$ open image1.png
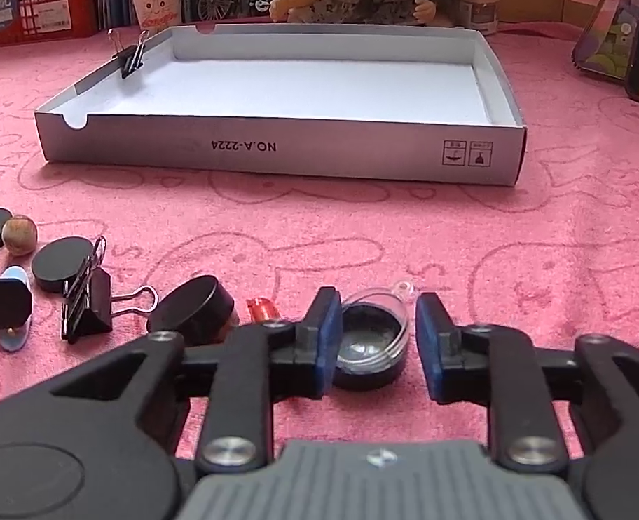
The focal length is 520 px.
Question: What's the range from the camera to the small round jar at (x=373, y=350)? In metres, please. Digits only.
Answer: 0.176

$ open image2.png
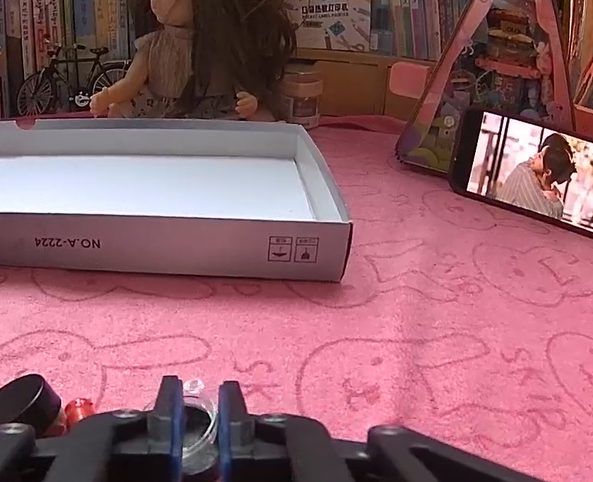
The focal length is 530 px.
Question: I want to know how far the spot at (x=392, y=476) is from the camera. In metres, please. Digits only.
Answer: 0.076

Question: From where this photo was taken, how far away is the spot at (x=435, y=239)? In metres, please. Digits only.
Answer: 0.357

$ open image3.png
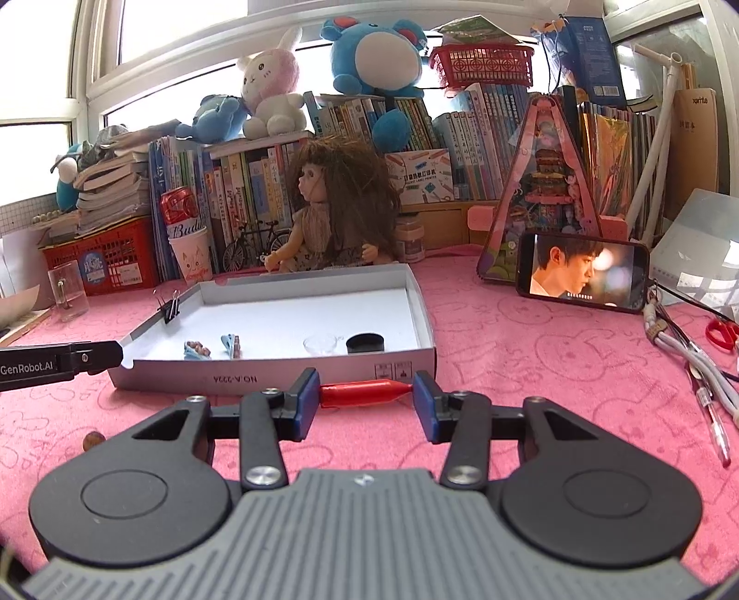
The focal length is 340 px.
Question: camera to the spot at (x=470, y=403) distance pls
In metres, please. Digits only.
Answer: 0.089

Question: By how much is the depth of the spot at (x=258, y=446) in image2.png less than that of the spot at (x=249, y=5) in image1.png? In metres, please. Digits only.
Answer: 0.527

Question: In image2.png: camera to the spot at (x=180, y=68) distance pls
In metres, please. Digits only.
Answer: 0.543

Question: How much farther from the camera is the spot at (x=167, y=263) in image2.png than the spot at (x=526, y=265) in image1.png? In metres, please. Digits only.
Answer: 0.056

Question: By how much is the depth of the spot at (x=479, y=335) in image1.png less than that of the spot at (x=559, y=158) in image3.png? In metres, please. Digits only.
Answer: 0.257

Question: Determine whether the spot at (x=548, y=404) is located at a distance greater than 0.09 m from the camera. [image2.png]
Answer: yes

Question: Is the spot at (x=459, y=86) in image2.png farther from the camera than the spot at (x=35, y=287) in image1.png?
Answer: yes

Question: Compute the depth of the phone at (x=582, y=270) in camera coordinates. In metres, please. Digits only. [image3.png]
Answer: 0.344

